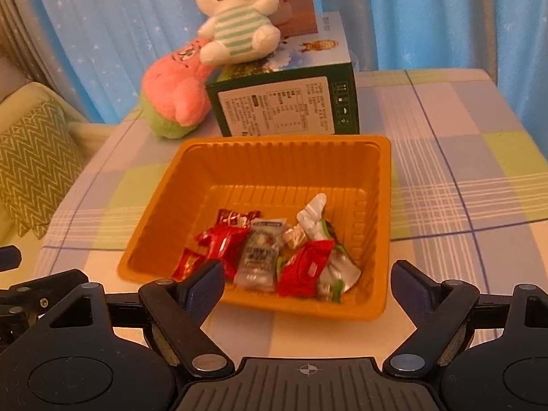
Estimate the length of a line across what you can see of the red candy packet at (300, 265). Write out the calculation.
Actual size ≈ 3.2 cm
Edge pixels: (288, 261), (320, 273)
Size in the image = √((320 - 288)² + (273 - 261)²) = 34 px
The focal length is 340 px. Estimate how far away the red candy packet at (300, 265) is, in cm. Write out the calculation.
Depth = focal length · actual size / size in the image = 340 · 3.2 / 34 = 32.0 cm
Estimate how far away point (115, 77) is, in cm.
106.8
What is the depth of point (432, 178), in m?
0.414
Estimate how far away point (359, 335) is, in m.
0.295
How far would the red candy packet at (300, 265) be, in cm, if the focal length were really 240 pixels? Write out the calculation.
Depth = focal length · actual size / size in the image = 240 · 3.2 / 34 = 22.6 cm
